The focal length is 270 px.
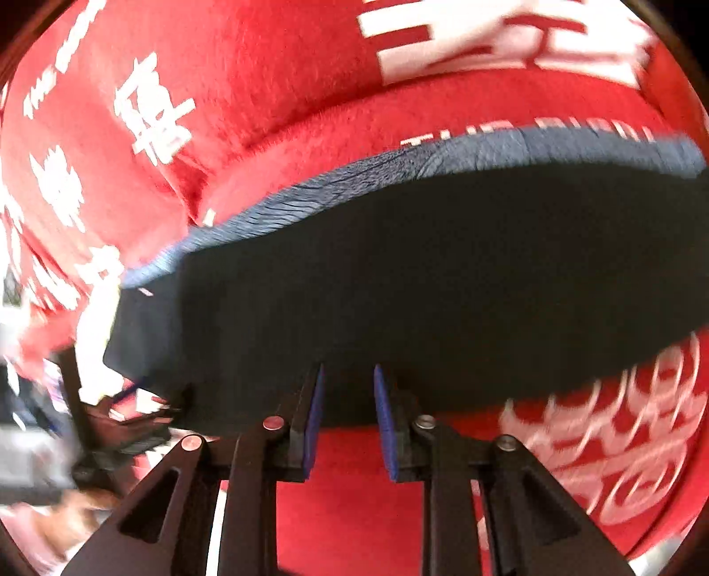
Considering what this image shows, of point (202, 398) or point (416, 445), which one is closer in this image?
point (416, 445)

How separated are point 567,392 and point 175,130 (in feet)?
1.272

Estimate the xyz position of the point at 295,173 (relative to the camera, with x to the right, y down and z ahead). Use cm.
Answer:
(-5.0, -12.3, 23.7)

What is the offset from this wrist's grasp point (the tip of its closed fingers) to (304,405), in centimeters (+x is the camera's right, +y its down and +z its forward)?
(-1.6, -0.1, -3.9)

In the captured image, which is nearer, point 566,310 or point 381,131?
point 566,310

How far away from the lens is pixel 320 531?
14.4cm

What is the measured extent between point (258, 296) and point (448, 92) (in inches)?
9.67

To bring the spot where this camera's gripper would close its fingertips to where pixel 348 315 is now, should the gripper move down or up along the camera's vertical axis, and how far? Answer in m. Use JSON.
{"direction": "up", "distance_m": 0.030}

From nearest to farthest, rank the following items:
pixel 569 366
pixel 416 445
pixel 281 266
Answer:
pixel 416 445, pixel 569 366, pixel 281 266

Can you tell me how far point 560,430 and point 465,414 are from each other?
57 mm

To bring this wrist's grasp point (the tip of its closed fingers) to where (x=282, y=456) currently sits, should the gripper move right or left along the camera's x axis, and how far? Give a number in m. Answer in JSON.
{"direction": "left", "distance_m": 0.020}

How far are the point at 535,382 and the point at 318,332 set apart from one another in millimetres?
126

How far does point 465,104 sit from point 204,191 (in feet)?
1.117

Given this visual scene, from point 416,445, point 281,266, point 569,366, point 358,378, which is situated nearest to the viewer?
point 416,445

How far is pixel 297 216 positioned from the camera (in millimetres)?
191

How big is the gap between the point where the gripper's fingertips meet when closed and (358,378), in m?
0.020

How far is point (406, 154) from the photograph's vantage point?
0.156 m

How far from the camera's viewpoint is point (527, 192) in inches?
4.77

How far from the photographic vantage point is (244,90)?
177 millimetres

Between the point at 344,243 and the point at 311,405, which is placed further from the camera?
the point at 344,243

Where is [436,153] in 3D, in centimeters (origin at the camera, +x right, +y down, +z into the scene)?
(5.6, -9.4, 14.7)

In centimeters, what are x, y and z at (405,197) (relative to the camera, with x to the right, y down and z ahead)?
(3.5, -6.4, 15.4)

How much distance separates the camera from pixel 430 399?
0.127 metres

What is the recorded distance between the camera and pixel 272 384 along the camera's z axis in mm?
173

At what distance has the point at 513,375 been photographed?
113 mm

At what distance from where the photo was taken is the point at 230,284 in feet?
0.702

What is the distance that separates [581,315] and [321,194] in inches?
7.05
